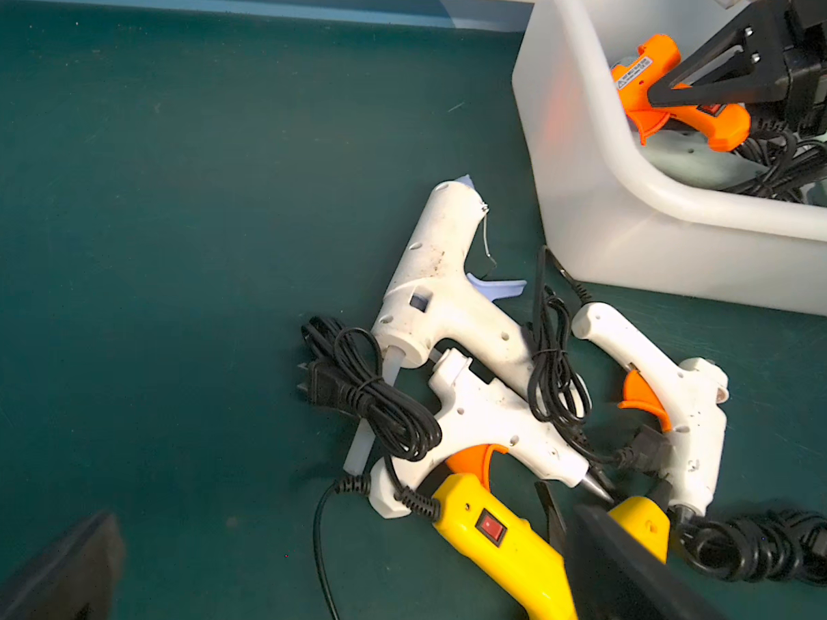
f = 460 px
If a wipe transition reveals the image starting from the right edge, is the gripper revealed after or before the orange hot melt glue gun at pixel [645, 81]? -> After
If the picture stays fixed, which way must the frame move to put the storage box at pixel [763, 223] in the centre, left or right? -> Right
